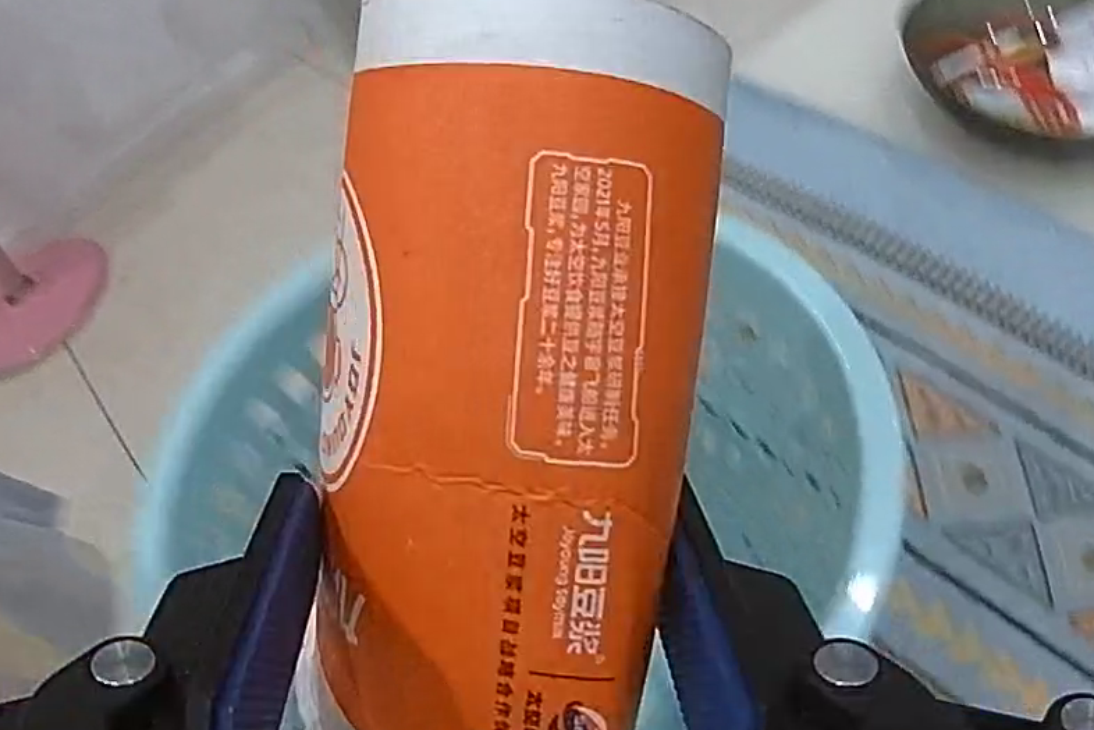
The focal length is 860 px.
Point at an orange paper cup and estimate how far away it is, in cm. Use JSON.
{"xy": [519, 421], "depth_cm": 9.1}
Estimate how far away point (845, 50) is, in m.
0.79
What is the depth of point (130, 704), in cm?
6.8
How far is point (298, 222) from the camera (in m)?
1.50
